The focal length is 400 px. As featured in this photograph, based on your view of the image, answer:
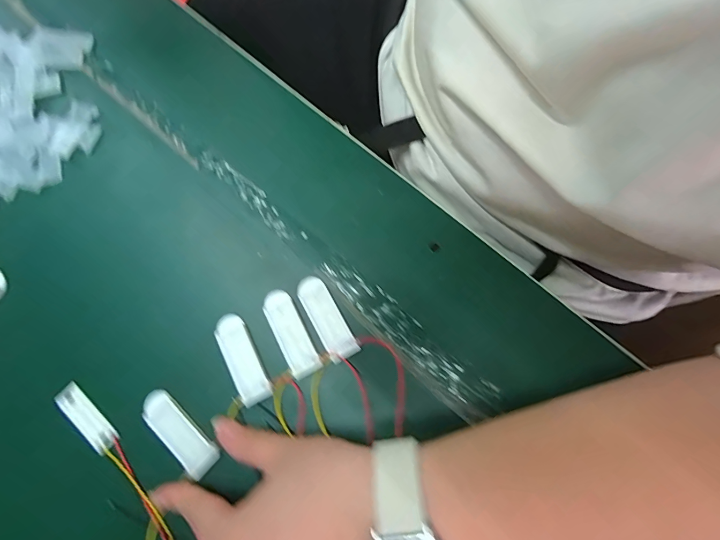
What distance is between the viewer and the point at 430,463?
0.616ft

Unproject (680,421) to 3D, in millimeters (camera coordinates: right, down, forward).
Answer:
(148, 70, 183)

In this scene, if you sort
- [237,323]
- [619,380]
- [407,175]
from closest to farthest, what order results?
1. [619,380]
2. [237,323]
3. [407,175]

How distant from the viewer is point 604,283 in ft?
1.14

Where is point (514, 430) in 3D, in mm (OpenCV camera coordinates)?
(77, 80, 198)

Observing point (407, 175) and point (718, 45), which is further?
point (407, 175)

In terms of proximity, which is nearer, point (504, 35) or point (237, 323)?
point (504, 35)

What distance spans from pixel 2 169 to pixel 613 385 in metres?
0.45

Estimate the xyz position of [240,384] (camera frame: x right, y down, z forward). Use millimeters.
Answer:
(-78, 75, 261)

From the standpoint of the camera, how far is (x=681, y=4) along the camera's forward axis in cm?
15.2

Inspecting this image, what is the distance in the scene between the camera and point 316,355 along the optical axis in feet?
0.86

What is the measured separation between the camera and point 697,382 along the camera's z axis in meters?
0.20

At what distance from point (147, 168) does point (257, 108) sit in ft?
0.33

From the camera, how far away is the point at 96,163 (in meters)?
0.32

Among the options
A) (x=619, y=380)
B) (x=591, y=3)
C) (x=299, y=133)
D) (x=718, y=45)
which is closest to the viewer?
(x=718, y=45)

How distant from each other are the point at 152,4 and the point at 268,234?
25.5 cm

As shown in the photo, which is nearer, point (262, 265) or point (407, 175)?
point (262, 265)

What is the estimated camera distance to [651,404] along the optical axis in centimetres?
19.6

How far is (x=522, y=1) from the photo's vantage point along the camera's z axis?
8.25 inches

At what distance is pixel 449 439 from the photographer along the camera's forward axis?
7.89 inches

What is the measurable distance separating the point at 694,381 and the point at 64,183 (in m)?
0.43

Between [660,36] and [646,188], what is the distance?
63 mm

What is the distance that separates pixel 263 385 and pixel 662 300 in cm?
37.2
